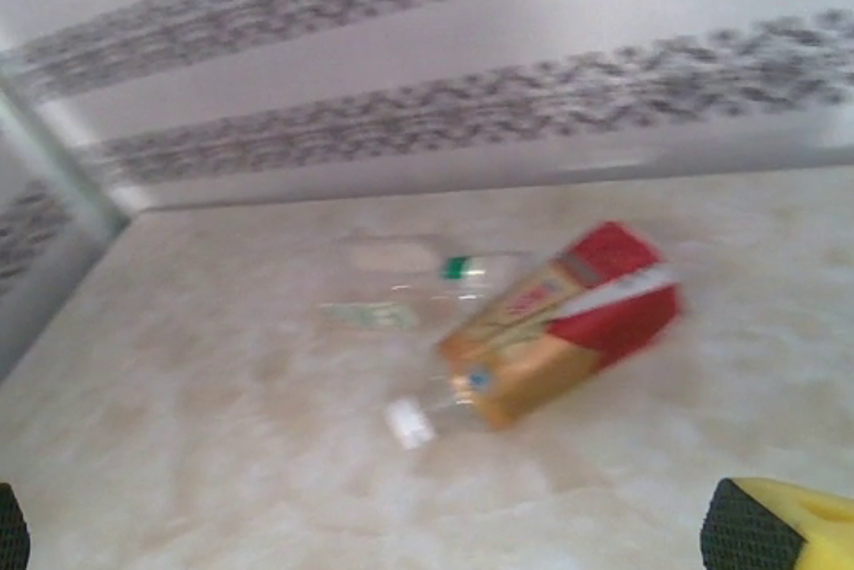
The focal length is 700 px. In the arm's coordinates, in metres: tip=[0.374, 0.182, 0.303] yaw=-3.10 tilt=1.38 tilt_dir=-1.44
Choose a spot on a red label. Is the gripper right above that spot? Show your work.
Red label: at (558, 325)
Going straight down, the gripper lands: below the image
Offset right in the image ≈ 0.020 m
Offset up in the image ≈ 0.231 m
Image right, in the arm's axes = (cos(yaw), sin(yaw)) = (cos(-3.10), sin(-3.10)) = (-0.999, -0.042)
Image up, in the arm's axes = (-sin(yaw), cos(yaw)) = (0.042, -0.999)
Move = offset right · image right + offset up · image up = 0.020 · (-0.999, -0.042) + 0.231 · (0.042, -0.999) = (-0.010, -0.232) m
Target = tip + move = (0.374, 0.182) + (-0.010, -0.232) = (0.364, -0.050) m
Length of the move = √((-0.010)² + (-0.232)²) = 0.232 m
Lined up (within 0.02 m)? 0.232 ≥ 0.02, so no
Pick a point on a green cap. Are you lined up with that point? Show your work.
Green cap: at (457, 269)
Going straight down, the gripper lands: below the image
Offset right in the image ≈ -0.034 m
Offset up in the image ≈ 0.321 m
Image right, in the arm's axes = (cos(yaw), sin(yaw)) = (cos(-3.10), sin(-3.10)) = (-0.999, -0.042)
Image up, in the arm's axes = (-sin(yaw), cos(yaw)) = (0.042, -0.999)
Move = offset right · image right + offset up · image up = -0.034 · (-0.999, -0.042) + 0.321 · (0.042, -0.999) = (0.047, -0.319) m
Target = tip + move = (0.374, 0.182) + (0.047, -0.319) = (0.421, -0.137) m
Length of the move = √(0.047² + (-0.319)²) = 0.322 m
Lined up (within 0.02 m)? 0.322 ≥ 0.02, so no
